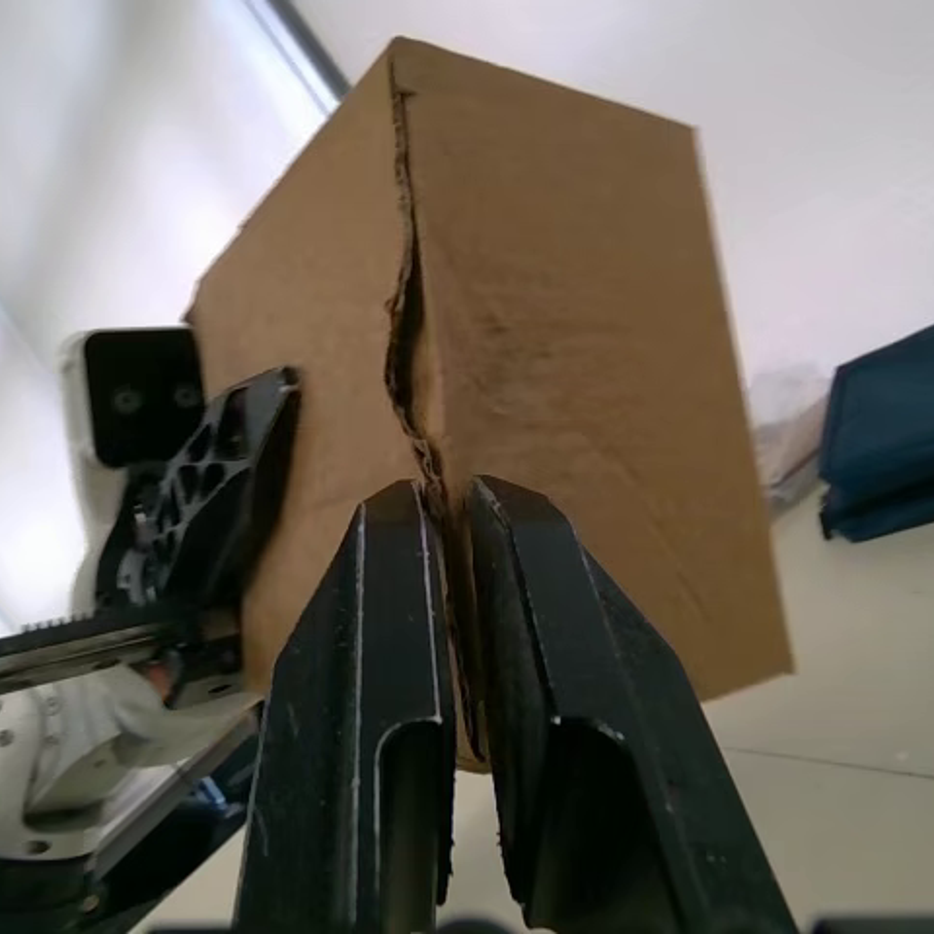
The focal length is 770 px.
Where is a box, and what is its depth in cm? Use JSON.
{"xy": [479, 263], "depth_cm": 11.0}
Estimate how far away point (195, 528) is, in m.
0.16
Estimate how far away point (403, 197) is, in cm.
10.5
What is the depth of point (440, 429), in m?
0.10
